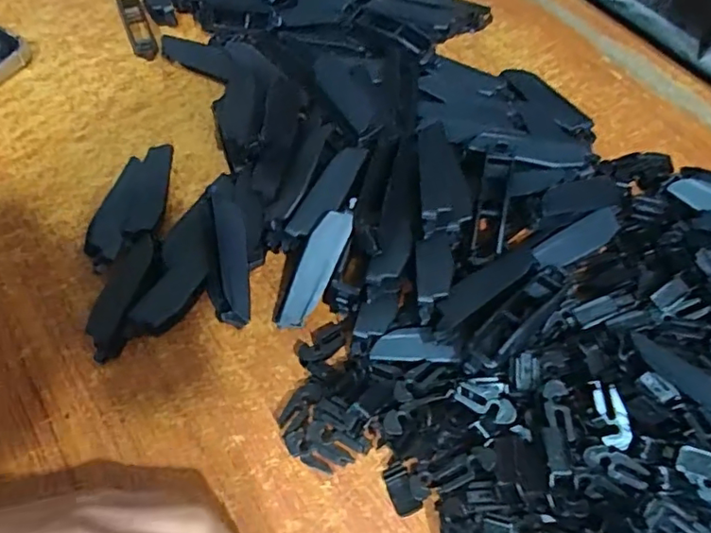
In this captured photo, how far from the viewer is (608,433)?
25.0cm

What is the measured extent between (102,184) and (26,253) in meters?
0.06

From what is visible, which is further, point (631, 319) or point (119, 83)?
point (119, 83)

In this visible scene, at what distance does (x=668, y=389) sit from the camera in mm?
268

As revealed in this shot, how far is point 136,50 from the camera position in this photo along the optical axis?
1.322 feet

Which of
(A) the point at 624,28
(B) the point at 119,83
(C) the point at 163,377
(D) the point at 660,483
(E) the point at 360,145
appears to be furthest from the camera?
(A) the point at 624,28

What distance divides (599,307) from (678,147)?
160 mm

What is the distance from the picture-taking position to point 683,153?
38.2cm

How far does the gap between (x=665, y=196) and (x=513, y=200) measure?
0.09 m

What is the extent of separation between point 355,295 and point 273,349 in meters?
0.05

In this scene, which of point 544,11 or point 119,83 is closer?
point 119,83

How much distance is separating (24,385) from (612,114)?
398 mm

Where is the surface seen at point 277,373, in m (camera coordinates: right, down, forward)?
(-0.040, 0.055, 0.287)

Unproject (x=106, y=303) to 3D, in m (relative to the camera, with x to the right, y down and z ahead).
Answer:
(-0.129, 0.019, 0.284)

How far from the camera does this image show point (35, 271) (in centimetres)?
30.8

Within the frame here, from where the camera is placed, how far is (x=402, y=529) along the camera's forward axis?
25.4 cm

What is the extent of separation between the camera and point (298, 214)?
0.966 ft

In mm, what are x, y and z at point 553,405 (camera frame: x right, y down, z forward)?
(85, 61, 252)

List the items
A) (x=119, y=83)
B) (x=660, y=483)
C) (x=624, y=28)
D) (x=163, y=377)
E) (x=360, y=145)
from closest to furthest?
1. (x=660, y=483)
2. (x=163, y=377)
3. (x=360, y=145)
4. (x=119, y=83)
5. (x=624, y=28)

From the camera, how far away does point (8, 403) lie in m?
0.27

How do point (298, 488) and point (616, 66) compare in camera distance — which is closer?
point (298, 488)

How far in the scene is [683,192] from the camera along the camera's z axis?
332mm

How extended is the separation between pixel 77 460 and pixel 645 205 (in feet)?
1.08
